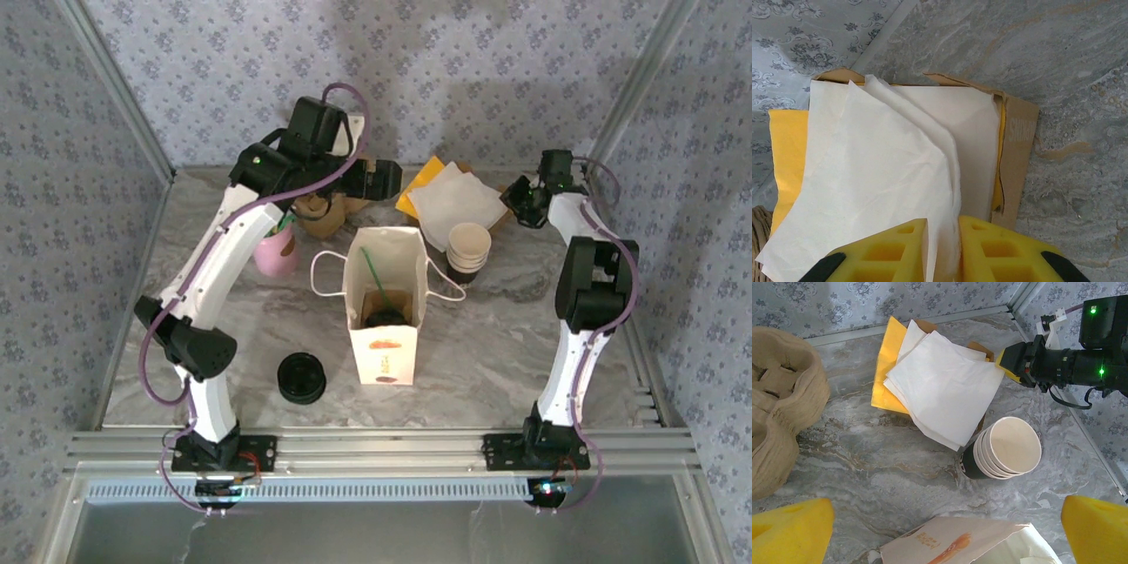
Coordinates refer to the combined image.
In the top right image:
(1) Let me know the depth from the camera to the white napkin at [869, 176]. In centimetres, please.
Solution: 18.7 centimetres.
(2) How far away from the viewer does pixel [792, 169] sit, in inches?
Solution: 9.2 inches.
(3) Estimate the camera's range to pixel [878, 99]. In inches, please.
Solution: 7.2 inches.
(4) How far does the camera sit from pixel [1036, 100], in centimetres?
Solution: 15.7 centimetres.
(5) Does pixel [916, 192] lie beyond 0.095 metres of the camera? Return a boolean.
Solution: True
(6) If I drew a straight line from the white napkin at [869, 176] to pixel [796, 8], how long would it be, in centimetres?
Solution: 17.8 centimetres.
